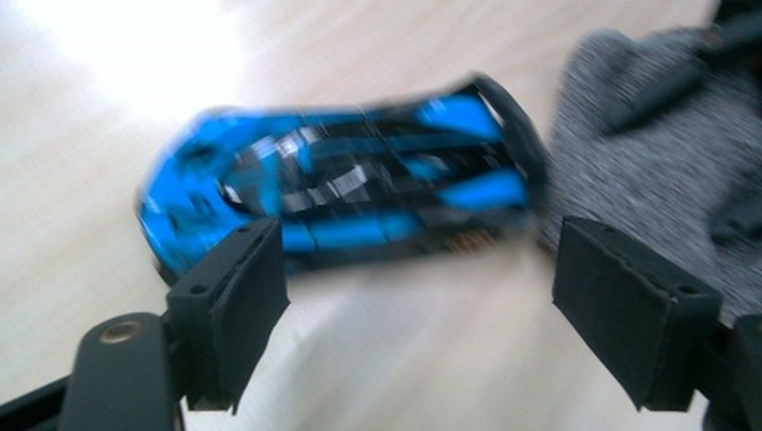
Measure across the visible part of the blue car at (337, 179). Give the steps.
Actual size ≈ 14.7 cm
Edges: (141, 205), (544, 152)
Apparent size = √((544 − 141)² + (205 − 152)²) = 406 px
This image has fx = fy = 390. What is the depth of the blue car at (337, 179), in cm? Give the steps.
Depth = focal length × actual size ÷ apparent size = 390 × 14.7 ÷ 406 = 14.1 cm
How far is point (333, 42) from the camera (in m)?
0.22
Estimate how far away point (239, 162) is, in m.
0.14
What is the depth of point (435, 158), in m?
0.14
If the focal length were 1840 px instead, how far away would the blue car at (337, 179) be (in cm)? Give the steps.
Depth = focal length × actual size ÷ apparent size = 1840 × 14.7 ÷ 406 = 66.6 cm
